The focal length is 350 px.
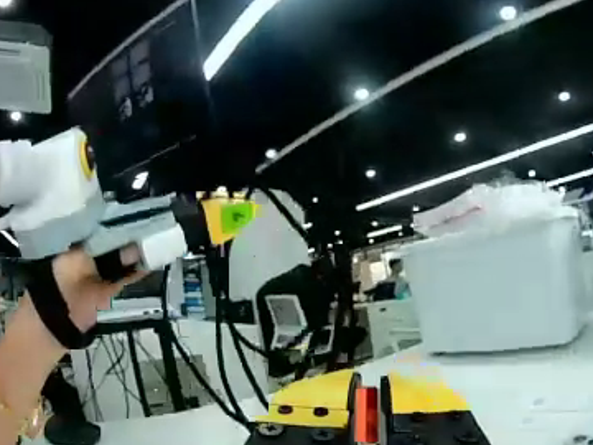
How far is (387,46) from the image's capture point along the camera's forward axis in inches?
109.89

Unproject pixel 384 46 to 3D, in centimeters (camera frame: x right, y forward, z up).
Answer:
(73.5, 279.3, 159.2)

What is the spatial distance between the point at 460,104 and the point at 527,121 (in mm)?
1223

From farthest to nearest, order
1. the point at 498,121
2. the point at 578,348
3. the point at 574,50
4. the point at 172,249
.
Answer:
the point at 498,121, the point at 574,50, the point at 578,348, the point at 172,249

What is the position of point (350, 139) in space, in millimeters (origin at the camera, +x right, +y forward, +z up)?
(705, 4578, 1125)

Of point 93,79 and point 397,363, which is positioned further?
point 93,79

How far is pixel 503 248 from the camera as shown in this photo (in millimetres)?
590

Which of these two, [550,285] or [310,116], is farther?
[310,116]

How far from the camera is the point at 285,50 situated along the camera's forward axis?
9.378ft

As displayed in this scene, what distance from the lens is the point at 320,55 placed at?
2929 mm

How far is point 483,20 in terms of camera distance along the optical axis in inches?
90.17

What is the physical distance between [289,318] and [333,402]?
3.34 meters

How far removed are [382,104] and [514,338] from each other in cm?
360.2

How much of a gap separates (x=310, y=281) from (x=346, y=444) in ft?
11.13

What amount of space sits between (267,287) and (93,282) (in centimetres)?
342.3

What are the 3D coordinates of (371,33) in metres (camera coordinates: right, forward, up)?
(0.578, 2.640, 1.628)

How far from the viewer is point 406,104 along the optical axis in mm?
3749

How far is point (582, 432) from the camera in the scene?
0.20 m

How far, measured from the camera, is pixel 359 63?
3.05 m

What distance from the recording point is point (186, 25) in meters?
0.67

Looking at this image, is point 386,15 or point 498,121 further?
point 498,121

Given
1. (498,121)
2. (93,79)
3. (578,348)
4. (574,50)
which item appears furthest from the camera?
(498,121)

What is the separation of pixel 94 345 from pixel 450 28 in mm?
3479
